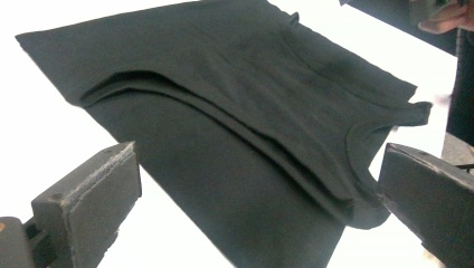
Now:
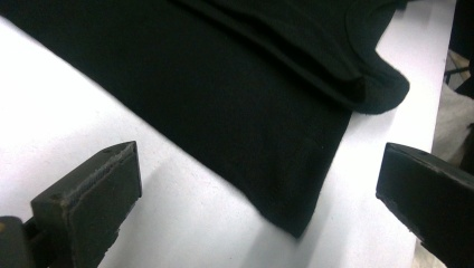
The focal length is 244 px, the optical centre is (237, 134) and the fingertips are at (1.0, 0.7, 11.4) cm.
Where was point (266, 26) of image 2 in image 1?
[282, 146]
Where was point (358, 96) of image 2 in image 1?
[349, 213]
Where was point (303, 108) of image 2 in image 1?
[306, 217]
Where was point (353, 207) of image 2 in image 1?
out of view
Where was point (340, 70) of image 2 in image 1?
[337, 190]
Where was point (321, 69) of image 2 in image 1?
[322, 186]
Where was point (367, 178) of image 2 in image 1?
out of view
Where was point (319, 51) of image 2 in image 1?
[321, 170]
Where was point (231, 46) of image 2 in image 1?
[254, 159]
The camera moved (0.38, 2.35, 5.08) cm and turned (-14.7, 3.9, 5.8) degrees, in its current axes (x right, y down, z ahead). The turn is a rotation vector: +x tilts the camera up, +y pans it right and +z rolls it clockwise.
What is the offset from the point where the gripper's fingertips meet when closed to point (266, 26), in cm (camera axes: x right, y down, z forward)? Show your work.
Same point in image 1: (282, 146)
Lens distortion: small
With the camera's turn undone = (282, 146) rotated by (14.7, -3.9, -5.8) degrees = (264, 79)
Shift in y = 79 − 26 = 53 px
Pixels from centre = 79 − 134 = -55 px
Depth = (focal length × move down − pixels from centre × move ahead) ÷ shift = (244 × 2.35 − (-55) × 5.08) ÷ 53 = (573.4 − (-279.4)) ÷ 53 = 852.8 ÷ 53 = 16.1 cm
Right of the camera = (x − centre x) × depth ÷ focal length = (266 − 237) × 16.1 ÷ 244 = 1.9 cm
Down from the camera = (y − centre y) × depth ÷ focal length = (26 − 134) × 16.1 ÷ 244 = -7.1 cm
From the fingertips = (right, down, depth) − fingertips = (1.9, -7.1, 16.1) − (1.0, 0.7, 11.4) = (0.9, -7.8, 4.7) cm
Between the fingers? no
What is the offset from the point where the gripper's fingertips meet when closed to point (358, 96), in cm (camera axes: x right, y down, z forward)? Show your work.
Same point in image 1: (349, 213)
Lens distortion: small
With the camera's turn undone = (349, 213) rotated by (14.7, -3.9, -5.8) degrees = (329, 137)
Shift in y = 137 − 96 = 41 px
Pixels from centre = 137 − 134 = 3 px
Depth = (focal length × move down − pixels from centre × move ahead) ÷ shift = (244 × 2.35 − 3 × 5.08) ÷ 41 = (573.4 − 15.24) ÷ 41 = 558.16 ÷ 41 = 13.6 cm
Right of the camera = (x − centre x) × depth ÷ focal length = (358 − 237) × 13.6 ÷ 244 = 6.7 cm
Down from the camera = (y − centre y) × depth ÷ focal length = (96 − 134) × 13.6 ÷ 244 = -2.1 cm
From the fingertips = (right, down, depth) − fingertips = (6.7, -2.1, 13.6) − (1.0, 0.7, 11.4) = (5.7, -2.8, 2.2) cm
Between the fingers? no
